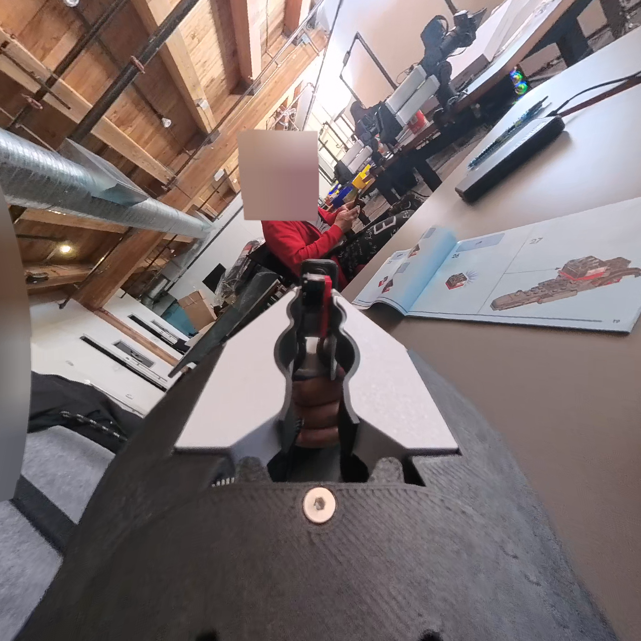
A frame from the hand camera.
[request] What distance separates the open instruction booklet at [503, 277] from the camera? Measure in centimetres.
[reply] approximately 25.3 centimetres
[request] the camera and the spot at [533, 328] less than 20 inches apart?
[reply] yes
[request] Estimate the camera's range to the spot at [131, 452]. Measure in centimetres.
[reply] approximately 6.2 centimetres
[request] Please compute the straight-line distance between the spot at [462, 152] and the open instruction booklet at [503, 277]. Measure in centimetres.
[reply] approximately 440.9 centimetres
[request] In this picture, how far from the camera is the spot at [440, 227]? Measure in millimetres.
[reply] approximately 351 millimetres
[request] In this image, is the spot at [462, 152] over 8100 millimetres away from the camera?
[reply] no
